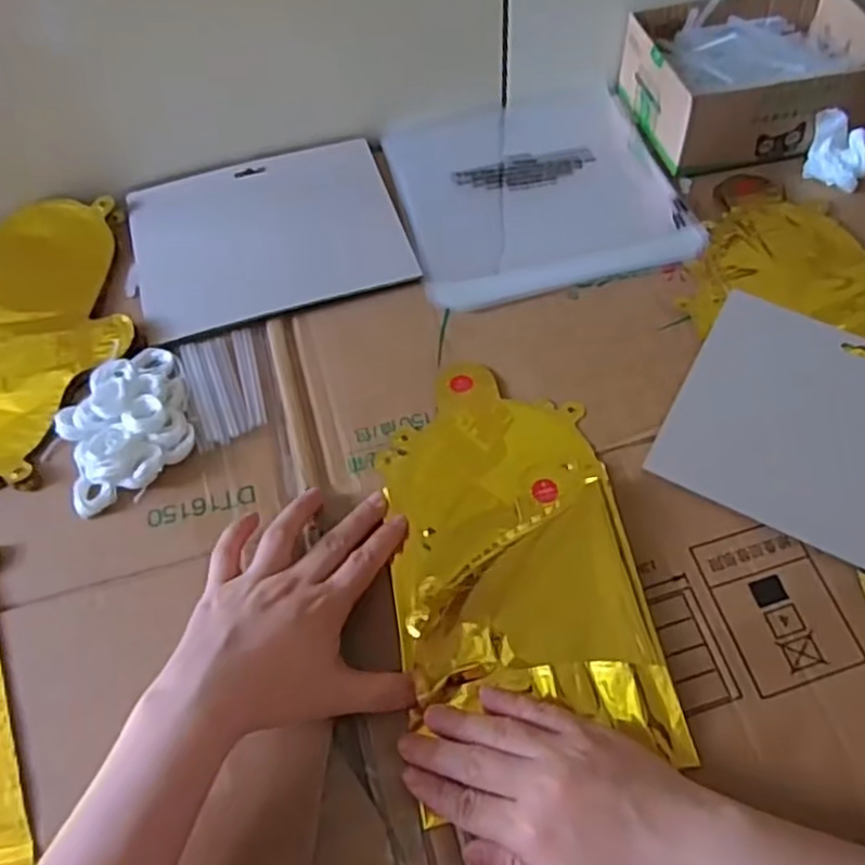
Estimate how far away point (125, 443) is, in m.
0.45
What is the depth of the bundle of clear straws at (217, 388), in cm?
49.1
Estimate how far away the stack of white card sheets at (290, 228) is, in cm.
55.4
